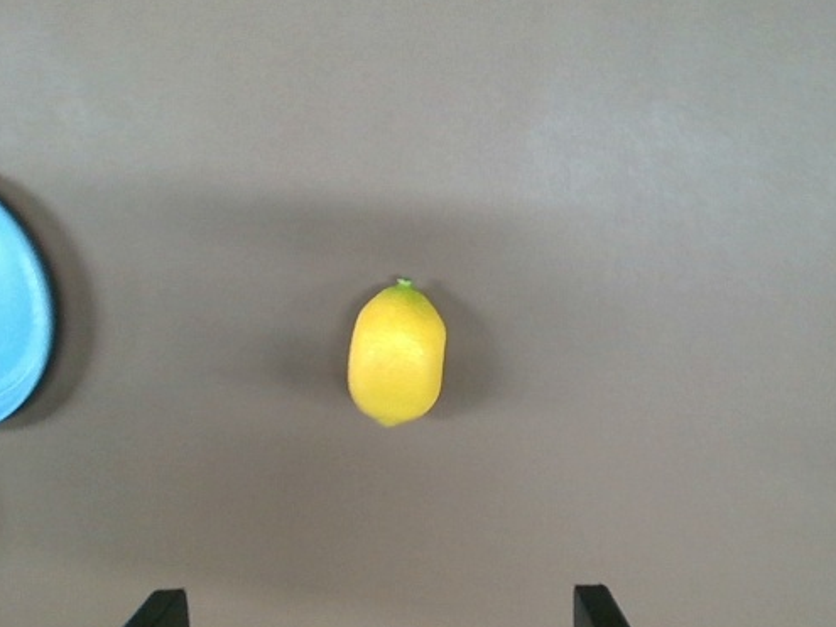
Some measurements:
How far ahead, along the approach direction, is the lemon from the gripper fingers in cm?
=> 22.7
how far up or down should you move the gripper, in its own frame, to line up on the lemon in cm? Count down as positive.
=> -4.3
